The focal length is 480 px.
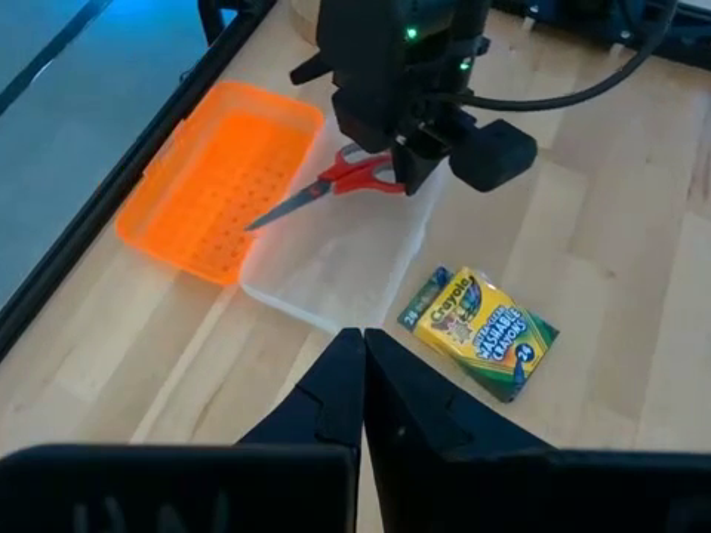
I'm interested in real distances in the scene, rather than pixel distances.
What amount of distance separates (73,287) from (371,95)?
335 mm

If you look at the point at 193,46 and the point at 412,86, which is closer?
the point at 412,86

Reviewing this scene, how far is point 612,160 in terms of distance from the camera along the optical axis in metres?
0.530

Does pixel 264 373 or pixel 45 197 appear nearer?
pixel 264 373

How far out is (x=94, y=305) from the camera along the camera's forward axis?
436 mm

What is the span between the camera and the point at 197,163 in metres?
0.506

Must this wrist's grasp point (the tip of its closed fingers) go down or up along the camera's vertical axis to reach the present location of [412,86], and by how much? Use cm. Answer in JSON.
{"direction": "up", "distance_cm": 14.2}

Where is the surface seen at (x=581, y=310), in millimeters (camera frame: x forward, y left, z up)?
(456, -207, -40)

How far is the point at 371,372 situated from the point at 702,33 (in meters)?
0.690

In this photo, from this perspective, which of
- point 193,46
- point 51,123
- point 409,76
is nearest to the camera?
point 409,76

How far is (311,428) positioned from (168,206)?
0.467 meters

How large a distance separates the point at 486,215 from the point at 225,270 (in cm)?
26.5

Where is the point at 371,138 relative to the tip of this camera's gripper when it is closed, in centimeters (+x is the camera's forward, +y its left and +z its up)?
(24.1, -0.9, 11.3)

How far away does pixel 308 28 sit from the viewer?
577mm

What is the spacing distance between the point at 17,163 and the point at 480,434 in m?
1.902

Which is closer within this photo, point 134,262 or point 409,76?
point 409,76

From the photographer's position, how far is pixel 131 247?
462 millimetres

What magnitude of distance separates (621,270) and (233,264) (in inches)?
14.61

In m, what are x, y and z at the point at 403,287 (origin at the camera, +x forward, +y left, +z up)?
(0.457, -0.044, -0.020)

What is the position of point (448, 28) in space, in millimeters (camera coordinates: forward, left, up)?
(317, -60, 154)

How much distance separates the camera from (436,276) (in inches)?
18.18

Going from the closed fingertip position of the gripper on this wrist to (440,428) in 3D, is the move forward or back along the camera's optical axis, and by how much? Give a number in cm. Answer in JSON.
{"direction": "back", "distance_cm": 4.6}

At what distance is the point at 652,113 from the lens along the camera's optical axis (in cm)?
56.1

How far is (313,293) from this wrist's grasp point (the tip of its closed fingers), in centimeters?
34.1

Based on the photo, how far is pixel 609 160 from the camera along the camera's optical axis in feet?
1.739

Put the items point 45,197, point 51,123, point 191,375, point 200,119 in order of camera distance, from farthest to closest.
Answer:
point 51,123, point 45,197, point 200,119, point 191,375

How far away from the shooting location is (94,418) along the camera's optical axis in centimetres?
39.4
